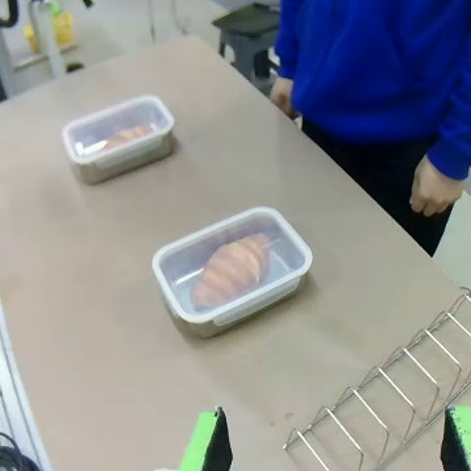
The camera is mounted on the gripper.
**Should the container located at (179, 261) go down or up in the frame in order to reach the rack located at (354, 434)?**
down

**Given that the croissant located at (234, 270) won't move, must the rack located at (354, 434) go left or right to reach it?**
left

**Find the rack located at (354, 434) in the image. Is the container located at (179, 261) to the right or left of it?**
left

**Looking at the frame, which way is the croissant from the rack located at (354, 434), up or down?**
up

